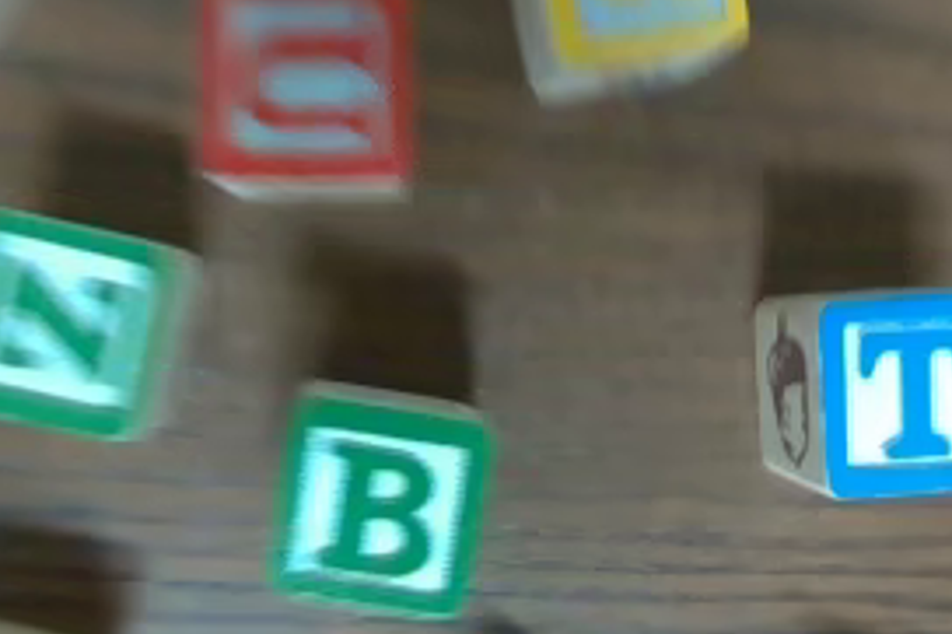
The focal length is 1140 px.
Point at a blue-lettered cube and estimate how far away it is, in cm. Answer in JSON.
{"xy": [883, 366], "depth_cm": 17.4}
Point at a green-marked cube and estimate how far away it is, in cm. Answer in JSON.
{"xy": [393, 453], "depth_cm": 16.9}
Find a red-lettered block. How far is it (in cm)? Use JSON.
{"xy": [306, 33], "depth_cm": 16.7}
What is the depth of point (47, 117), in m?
0.20
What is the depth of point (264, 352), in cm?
19.8
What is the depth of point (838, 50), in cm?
20.3
